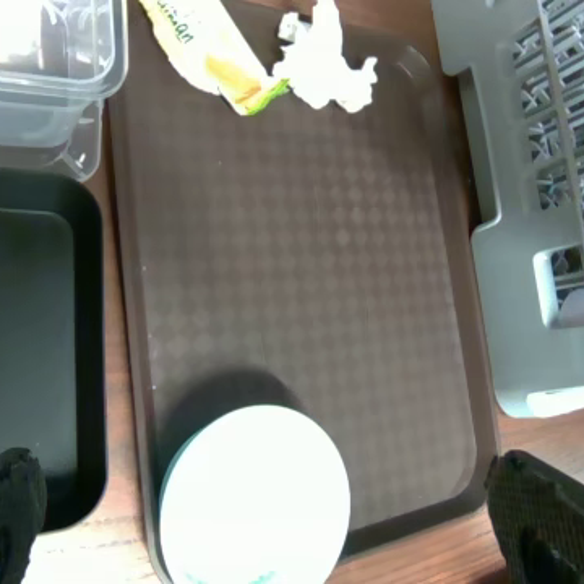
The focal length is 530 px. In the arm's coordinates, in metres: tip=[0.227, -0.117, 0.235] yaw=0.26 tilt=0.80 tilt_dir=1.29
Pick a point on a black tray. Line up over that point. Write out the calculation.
Black tray: pixel (296, 245)
Spot straight below the gripper: (70, 424)
Error right in the picture ≈ 0.149 m
Error up in the picture ≈ 0.127 m
Picture right, in the arm's axes = (cos(yaw), sin(yaw)) = (cos(0.26), sin(0.26)) = (0.966, 0.257)
Picture up, in the arm's axes = (-sin(yaw), cos(yaw)) = (-0.257, 0.966)
Move = error right · picture right + error up · picture up = 0.149 · (0.966, 0.257) + 0.127 · (-0.257, 0.966) = (0.111, 0.161) m
Target = tip + move = (0.227, -0.117) + (0.111, 0.161) = (0.338, 0.044) m
Length of the move = √(0.111² + 0.161²) = 0.196 m
Lined up to begin with (within 0.02 m)? 0.196 ≥ 0.02, so no
